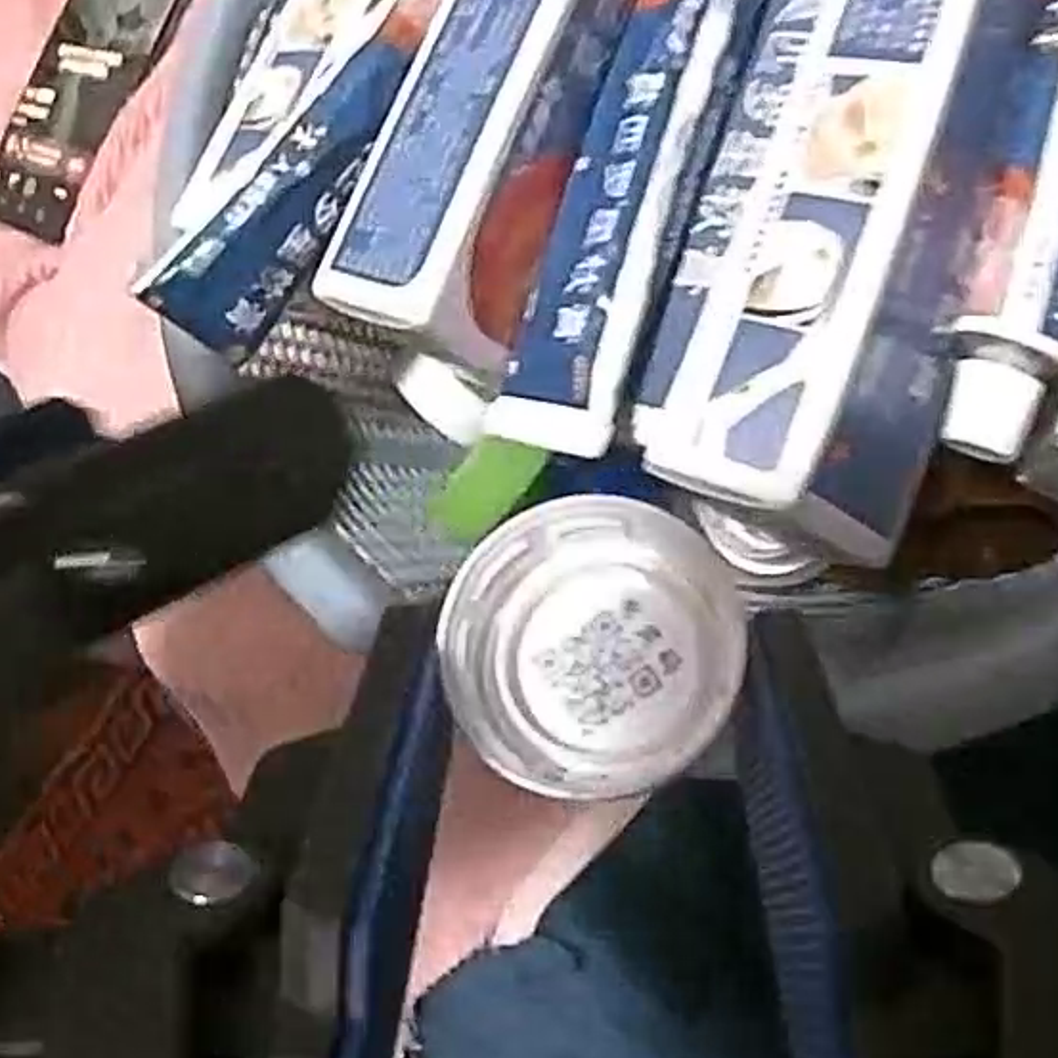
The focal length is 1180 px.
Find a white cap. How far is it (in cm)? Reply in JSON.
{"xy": [595, 651], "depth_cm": 11.5}
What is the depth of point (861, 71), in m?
0.153
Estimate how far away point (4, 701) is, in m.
0.085
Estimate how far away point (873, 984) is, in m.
0.070
